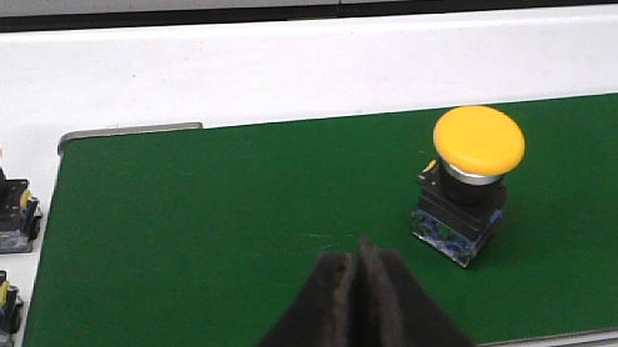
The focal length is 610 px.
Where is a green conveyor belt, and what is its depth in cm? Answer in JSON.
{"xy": [186, 235], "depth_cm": 30.9}
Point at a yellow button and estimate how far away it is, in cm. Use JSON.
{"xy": [478, 140], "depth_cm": 25.9}
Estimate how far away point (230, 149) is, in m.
0.347
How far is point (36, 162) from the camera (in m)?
0.419
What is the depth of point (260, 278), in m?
0.295
